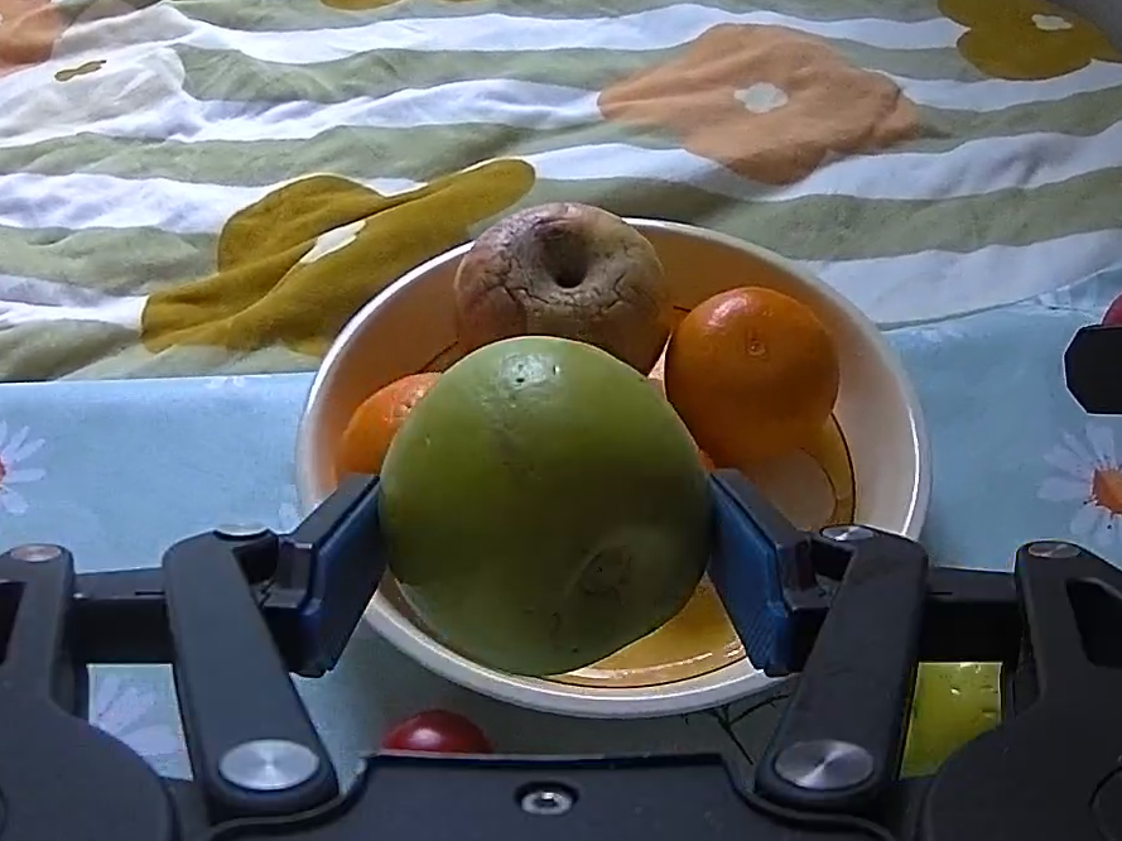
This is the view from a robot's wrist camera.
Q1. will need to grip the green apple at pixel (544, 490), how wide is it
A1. I'd put it at 4.7 centimeters.

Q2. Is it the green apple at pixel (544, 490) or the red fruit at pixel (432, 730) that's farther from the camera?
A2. Looks like the red fruit.

